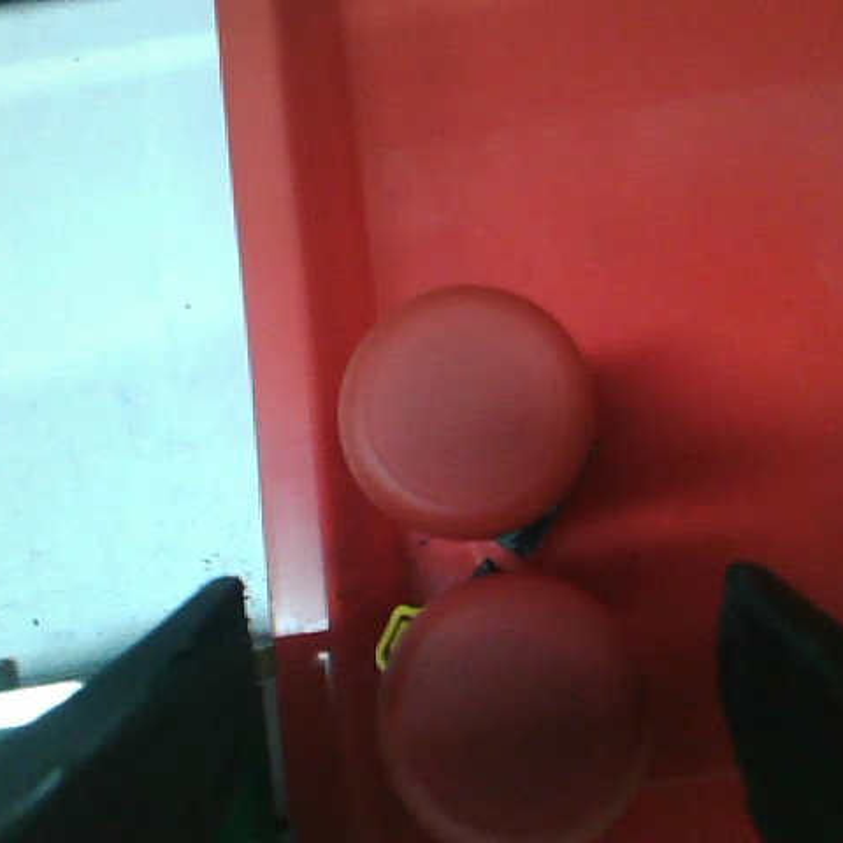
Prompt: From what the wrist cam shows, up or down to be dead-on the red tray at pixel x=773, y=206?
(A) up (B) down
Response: A

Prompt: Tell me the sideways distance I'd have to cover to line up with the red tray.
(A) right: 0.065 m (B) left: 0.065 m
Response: A

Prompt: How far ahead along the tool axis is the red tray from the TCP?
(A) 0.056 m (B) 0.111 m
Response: B

